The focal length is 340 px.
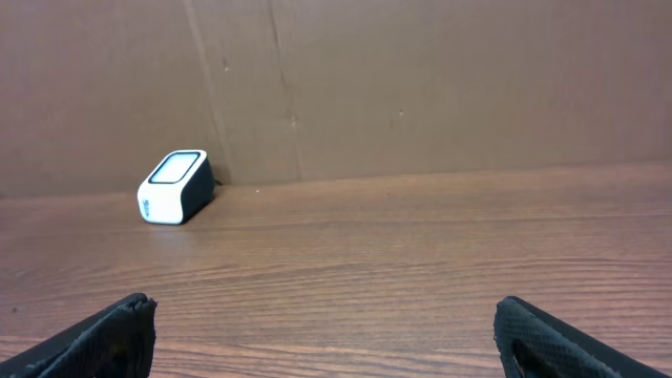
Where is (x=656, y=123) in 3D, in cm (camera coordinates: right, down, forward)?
(50.3, -10.0, 52.5)

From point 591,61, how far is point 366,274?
18.37 inches

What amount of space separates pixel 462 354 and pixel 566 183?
1.224 feet

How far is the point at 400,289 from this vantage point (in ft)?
1.178

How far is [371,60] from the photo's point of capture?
1.809 feet

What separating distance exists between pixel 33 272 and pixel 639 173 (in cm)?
91.1

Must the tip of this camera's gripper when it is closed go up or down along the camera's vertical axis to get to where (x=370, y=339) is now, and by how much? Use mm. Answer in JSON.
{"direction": "down", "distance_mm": 102}

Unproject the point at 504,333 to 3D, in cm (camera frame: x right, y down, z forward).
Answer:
(4.6, 3.9, 9.1)

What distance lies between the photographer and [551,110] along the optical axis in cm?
54.1

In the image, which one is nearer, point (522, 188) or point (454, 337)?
point (454, 337)

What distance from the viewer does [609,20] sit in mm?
480

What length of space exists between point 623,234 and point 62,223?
872mm

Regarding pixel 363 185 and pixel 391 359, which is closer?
pixel 391 359

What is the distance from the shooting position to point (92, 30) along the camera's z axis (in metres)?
0.605

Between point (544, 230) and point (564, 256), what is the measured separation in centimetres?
5.3

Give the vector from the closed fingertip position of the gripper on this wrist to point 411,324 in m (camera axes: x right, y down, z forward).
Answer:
(0.073, 0.092, 0.220)

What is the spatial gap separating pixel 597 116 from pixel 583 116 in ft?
0.070

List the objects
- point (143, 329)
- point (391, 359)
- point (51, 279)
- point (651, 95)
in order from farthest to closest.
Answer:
1. point (651, 95)
2. point (51, 279)
3. point (391, 359)
4. point (143, 329)

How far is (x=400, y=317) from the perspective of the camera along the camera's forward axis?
0.325 metres

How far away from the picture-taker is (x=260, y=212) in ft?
1.838

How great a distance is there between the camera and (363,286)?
1.219ft

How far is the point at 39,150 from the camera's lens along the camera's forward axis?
740 millimetres

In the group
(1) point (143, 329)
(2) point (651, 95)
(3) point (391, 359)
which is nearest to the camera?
(1) point (143, 329)

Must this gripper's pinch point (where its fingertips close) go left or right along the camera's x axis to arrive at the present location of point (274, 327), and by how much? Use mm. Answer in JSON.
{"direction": "left", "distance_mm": 57}

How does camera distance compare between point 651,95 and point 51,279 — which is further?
point 651,95

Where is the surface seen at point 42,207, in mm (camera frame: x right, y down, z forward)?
(-615, 42, 714)

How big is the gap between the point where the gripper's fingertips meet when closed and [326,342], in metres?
0.240
